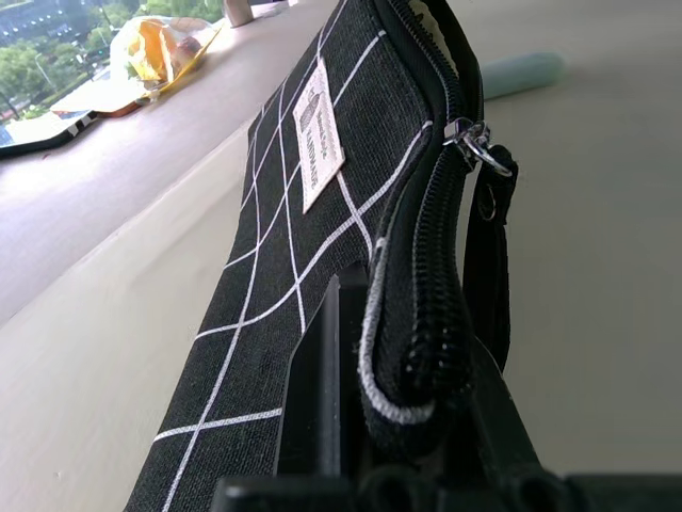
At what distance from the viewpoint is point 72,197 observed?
29.0cm

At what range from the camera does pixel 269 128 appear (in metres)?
0.226

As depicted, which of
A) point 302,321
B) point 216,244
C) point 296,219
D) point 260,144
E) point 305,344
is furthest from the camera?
point 260,144

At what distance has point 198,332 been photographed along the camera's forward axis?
14.8cm

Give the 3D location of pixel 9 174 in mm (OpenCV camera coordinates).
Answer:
(-309, -72, 383)

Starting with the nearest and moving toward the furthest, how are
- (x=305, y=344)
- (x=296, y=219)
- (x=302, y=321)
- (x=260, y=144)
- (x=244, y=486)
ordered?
(x=244, y=486), (x=305, y=344), (x=302, y=321), (x=296, y=219), (x=260, y=144)

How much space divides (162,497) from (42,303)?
0.136 metres

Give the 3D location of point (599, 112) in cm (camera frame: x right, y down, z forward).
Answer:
(11.9, -6.5, 19.1)

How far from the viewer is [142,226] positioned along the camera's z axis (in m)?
0.227

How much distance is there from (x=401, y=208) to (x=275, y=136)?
0.487 ft

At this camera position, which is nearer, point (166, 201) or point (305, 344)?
point (305, 344)

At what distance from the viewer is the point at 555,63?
8.91 inches

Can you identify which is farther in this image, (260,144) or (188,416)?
(260,144)

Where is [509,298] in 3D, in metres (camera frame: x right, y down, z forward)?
(0.050, 0.014, 0.124)

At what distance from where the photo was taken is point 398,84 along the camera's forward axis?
11.6 cm

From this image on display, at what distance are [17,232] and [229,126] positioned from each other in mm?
158

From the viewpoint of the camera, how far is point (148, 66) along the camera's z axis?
451mm

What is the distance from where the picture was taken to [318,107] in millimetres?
163

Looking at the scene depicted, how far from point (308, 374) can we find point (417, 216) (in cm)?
3.3

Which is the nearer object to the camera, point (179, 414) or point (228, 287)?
point (179, 414)

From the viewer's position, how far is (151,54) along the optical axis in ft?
1.510

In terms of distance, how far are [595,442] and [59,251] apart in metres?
0.263

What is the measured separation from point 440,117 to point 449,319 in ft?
0.176
